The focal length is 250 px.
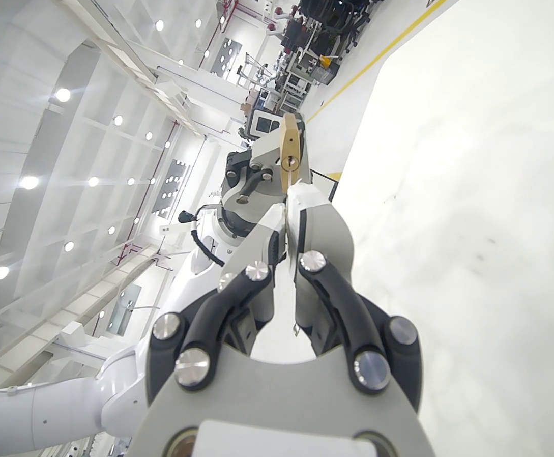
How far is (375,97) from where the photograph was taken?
510mm

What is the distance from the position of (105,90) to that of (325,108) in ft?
11.73

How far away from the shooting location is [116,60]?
328.9 cm

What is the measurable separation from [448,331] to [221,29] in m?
7.21

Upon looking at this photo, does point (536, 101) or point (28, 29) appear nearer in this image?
point (536, 101)

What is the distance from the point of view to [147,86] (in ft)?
13.68

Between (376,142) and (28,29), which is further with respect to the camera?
(28,29)

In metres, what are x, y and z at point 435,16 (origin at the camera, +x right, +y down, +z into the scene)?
(1.176, -1.551, 1.532)

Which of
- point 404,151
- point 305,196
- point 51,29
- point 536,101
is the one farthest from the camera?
point 51,29

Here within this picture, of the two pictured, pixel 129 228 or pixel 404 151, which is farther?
pixel 129 228

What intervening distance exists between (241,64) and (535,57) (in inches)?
260.76

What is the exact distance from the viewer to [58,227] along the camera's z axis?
3847mm

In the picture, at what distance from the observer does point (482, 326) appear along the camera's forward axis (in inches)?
7.78

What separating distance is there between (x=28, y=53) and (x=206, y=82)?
2.68 metres

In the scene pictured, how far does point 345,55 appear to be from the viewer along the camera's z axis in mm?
3602

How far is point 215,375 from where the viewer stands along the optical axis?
6.1cm

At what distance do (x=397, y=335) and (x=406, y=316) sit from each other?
0.792 ft

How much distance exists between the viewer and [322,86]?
4.24 m

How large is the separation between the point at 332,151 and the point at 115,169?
4.38 meters

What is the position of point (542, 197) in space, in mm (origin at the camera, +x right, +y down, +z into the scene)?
(210, -23, 177)

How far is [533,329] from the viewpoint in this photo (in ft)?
0.53

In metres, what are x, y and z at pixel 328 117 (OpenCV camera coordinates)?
(0.761, -1.571, 3.271)

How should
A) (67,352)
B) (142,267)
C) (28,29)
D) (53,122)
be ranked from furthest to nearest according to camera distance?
(142,267), (67,352), (53,122), (28,29)
